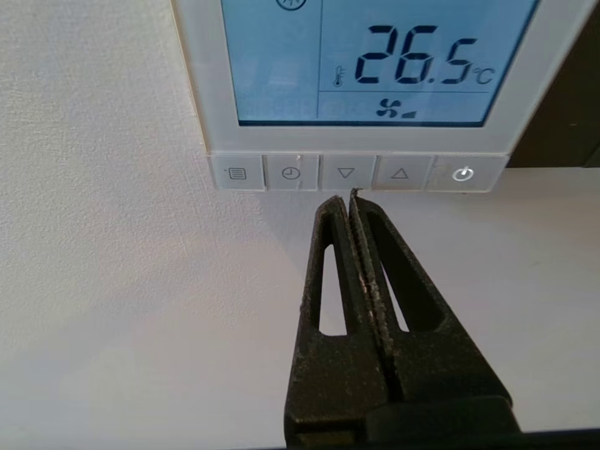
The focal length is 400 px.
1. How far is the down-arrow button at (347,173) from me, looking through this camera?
The down-arrow button at (347,173) has a depth from the camera of 0.118 metres.
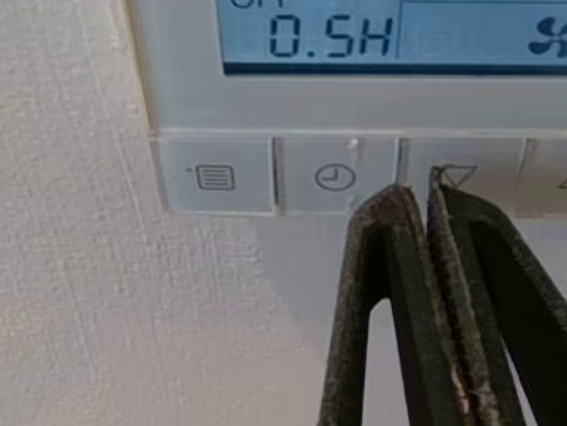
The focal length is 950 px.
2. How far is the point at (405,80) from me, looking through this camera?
The point at (405,80) has a depth from the camera of 0.115 metres.
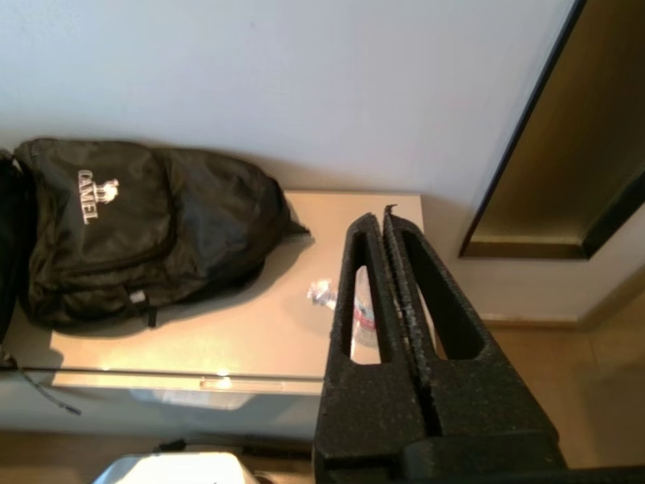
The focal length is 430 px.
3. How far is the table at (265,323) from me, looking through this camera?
The table at (265,323) has a depth from the camera of 0.696 metres.
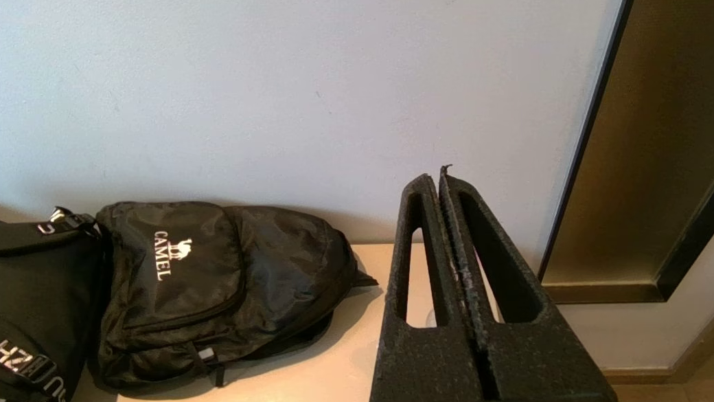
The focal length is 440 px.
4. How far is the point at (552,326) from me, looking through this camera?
The point at (552,326) has a depth from the camera of 0.077 metres.
